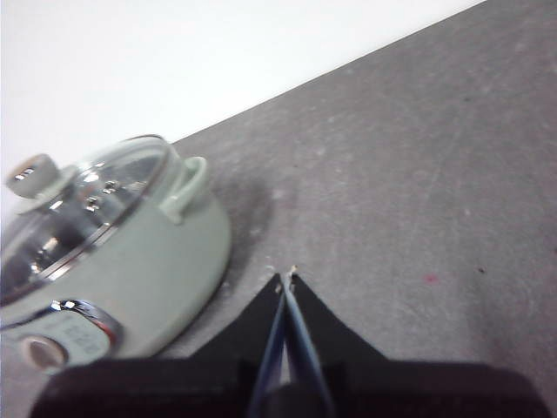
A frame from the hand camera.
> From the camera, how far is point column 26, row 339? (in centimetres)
31.4 centimetres.
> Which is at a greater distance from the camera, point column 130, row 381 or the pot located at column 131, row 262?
The pot located at column 131, row 262.
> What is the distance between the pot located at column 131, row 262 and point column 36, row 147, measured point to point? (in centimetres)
72.5 centimetres.
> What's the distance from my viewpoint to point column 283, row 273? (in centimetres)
39.0 centimetres.
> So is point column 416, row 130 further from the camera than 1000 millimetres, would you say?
No.
